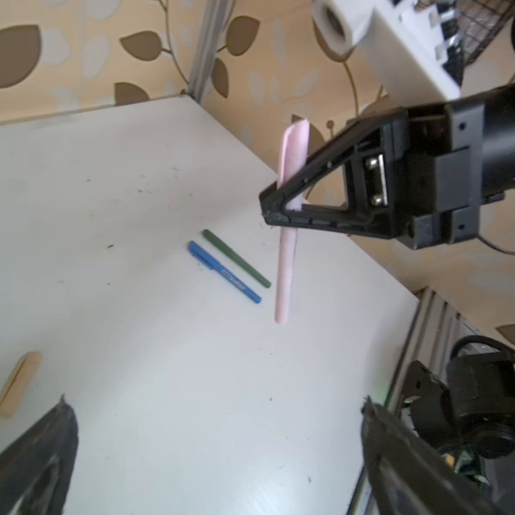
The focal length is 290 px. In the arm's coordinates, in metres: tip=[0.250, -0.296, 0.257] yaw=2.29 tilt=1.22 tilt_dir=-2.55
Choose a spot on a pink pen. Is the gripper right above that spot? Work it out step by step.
Pink pen: at (296, 134)
Going straight down, the gripper lands at: (130, 494)
Offset right in the picture ≈ 0.040 m
Offset up in the picture ≈ 0.144 m
Picture right, in the arm's axes = (cos(yaw), sin(yaw)) = (cos(2.29), sin(2.29)) = (-0.659, 0.752)
Picture up, in the arm's axes = (-sin(yaw), cos(yaw)) = (-0.752, -0.659)
Move = offset right · picture right + offset up · picture up = 0.040 · (-0.659, 0.752) + 0.144 · (-0.752, -0.659) = (-0.135, -0.065) m
Goal = tip + move = (0.250, -0.296) + (-0.135, -0.065) = (0.115, -0.361) m
Length of the move = √((-0.135)² + (-0.065)²) = 0.150 m
Lined up (within 0.02 m)? 0.150 ≥ 0.02, so no
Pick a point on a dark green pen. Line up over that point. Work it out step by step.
Dark green pen: at (210, 237)
Going straight down, the gripper lands at: (130, 494)
Offset right in the picture ≈ 0.066 m
Offset up in the picture ≈ 0.315 m
Picture right, in the arm's axes = (cos(yaw), sin(yaw)) = (cos(2.29), sin(2.29)) = (-0.659, 0.752)
Picture up, in the arm's axes = (-sin(yaw), cos(yaw)) = (-0.752, -0.659)
Move = offset right · picture right + offset up · picture up = 0.066 · (-0.659, 0.752) + 0.315 · (-0.752, -0.659) = (-0.280, -0.158) m
Goal = tip + move = (0.250, -0.296) + (-0.280, -0.158) = (-0.030, -0.454) m
Length of the move = √((-0.280)² + (-0.158)²) = 0.322 m
Lined up before moving (within 0.02 m)? 0.322 ≥ 0.02, so no
